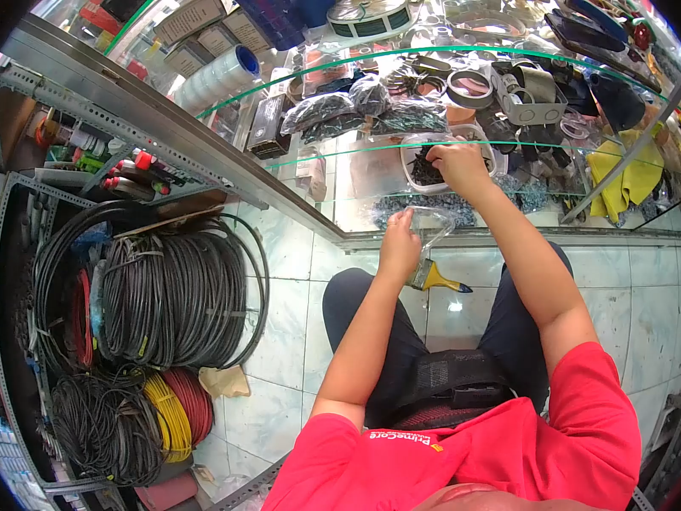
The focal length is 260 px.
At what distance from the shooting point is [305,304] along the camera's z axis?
931 mm

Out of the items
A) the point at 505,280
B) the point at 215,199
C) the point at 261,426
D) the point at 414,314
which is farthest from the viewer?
the point at 215,199

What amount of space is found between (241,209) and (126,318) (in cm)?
69.3

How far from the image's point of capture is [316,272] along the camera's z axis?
0.931 metres

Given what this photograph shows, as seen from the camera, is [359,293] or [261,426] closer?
[359,293]

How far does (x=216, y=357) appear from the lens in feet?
3.162

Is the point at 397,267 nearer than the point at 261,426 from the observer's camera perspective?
Yes

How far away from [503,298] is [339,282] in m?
0.298

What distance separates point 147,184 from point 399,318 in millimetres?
1175

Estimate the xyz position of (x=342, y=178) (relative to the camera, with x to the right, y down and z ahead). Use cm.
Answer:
(0.5, -23.6, 78.4)

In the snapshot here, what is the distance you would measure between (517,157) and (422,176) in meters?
0.317

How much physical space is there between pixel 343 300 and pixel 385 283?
116mm

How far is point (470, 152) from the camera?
355 mm

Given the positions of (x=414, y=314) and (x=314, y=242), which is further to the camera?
(x=314, y=242)

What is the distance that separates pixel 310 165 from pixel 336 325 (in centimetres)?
33.0

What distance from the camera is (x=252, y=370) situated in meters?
0.959

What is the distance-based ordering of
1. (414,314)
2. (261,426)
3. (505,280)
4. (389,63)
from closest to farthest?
(389,63) → (505,280) → (414,314) → (261,426)

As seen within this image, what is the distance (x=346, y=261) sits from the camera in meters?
0.895

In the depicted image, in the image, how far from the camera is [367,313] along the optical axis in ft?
1.226

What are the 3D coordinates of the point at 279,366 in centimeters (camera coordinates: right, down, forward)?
(-23.3, 42.1, 91.7)

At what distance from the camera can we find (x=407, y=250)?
15.39 inches

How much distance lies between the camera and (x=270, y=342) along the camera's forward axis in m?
0.947

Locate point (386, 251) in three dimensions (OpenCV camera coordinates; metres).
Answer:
(0.072, -0.007, 0.414)
